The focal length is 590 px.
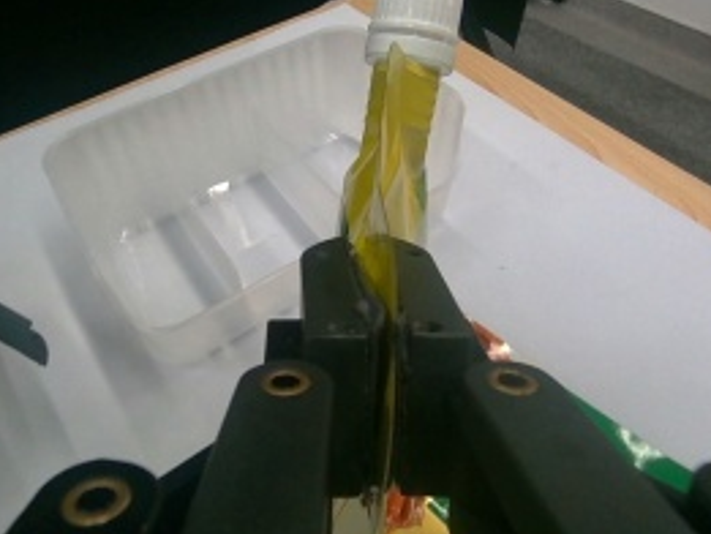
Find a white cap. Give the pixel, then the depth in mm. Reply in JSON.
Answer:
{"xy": [418, 12], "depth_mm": 120}

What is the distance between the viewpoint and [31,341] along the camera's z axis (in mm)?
281

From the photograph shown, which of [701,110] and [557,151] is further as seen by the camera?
[701,110]

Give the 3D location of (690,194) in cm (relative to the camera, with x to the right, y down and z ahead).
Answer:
(25.1, -5.5, 46.3)

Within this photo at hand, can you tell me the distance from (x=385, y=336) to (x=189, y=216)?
368mm

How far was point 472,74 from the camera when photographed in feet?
1.850

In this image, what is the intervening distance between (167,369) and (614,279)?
284mm

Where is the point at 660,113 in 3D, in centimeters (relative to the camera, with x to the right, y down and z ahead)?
(75.3, -38.3, 151.4)

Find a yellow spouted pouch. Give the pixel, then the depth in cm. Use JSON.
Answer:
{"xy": [393, 153], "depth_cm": 11.2}

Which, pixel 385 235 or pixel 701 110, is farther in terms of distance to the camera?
pixel 701 110

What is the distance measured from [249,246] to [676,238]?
0.287 meters

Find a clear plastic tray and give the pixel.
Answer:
(208, 213)

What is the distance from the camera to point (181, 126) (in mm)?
393

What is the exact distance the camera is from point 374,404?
84 millimetres

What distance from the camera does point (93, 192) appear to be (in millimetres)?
378

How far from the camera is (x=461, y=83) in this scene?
525 millimetres

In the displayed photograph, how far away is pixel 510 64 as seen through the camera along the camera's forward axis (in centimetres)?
167.6

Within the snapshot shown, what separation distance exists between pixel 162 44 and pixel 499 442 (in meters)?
1.522

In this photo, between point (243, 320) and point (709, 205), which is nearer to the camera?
point (243, 320)

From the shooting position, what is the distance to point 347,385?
0.263 feet
